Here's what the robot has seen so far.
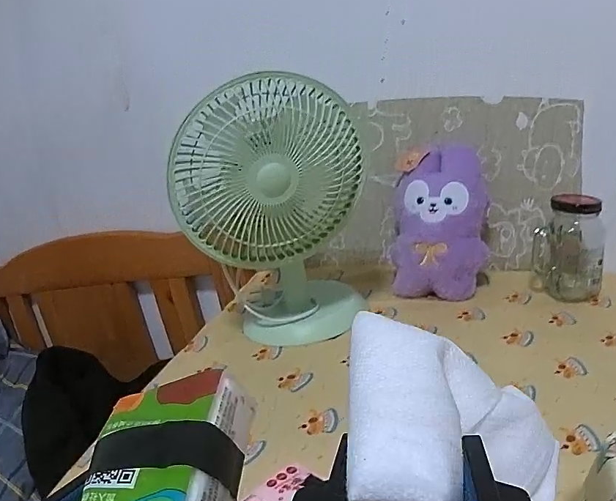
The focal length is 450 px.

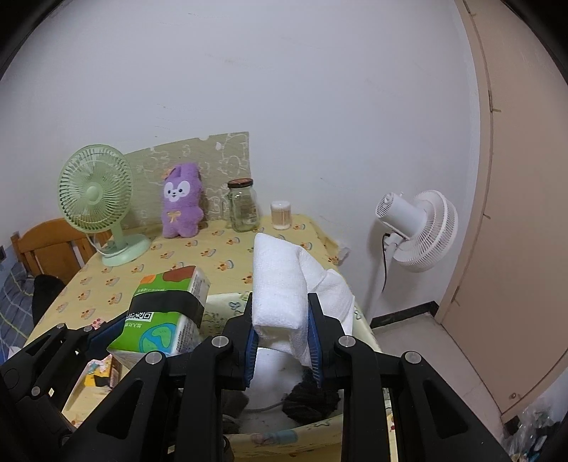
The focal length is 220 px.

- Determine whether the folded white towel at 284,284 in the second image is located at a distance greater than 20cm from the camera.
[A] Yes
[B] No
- [B]
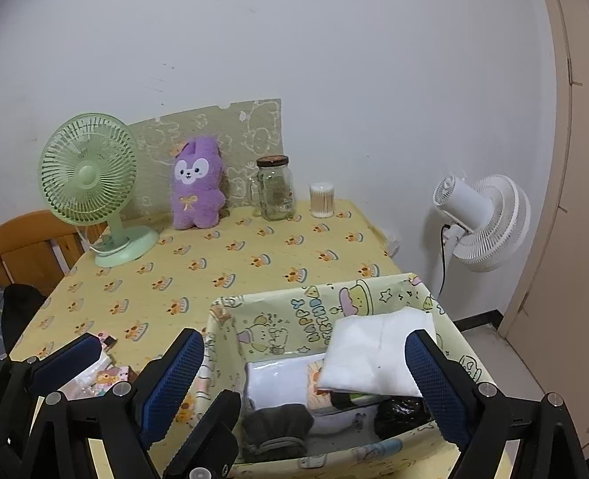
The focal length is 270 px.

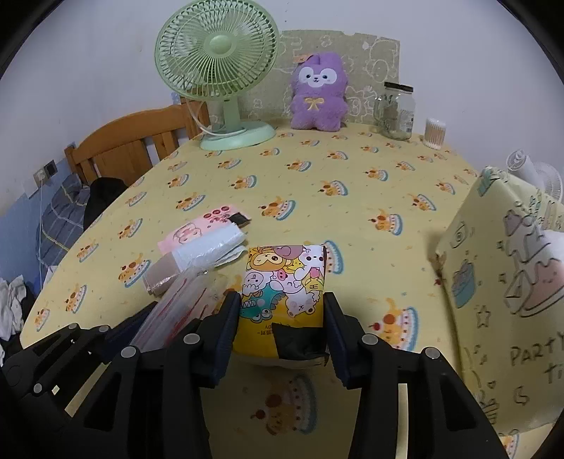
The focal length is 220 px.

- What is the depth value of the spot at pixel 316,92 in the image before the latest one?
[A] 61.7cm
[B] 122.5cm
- [A]
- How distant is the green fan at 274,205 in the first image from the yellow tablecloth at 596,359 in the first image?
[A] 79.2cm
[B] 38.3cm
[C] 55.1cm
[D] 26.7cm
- [B]
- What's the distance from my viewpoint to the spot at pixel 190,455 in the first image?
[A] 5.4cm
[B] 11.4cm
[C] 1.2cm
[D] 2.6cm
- [B]
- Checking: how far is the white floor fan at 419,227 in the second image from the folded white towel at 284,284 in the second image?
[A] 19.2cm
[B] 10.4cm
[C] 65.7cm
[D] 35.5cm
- [C]
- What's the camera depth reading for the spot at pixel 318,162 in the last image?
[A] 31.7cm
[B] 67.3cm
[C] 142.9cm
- [A]
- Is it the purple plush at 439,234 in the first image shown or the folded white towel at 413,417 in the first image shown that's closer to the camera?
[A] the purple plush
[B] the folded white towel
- [B]
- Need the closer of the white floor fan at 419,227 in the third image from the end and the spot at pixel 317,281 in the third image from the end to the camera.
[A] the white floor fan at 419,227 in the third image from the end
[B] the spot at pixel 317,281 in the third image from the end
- [B]
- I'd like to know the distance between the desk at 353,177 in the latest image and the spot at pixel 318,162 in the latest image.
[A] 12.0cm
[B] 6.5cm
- [B]
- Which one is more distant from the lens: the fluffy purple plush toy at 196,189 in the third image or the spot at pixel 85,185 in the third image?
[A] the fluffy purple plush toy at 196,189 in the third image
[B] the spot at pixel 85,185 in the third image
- [A]
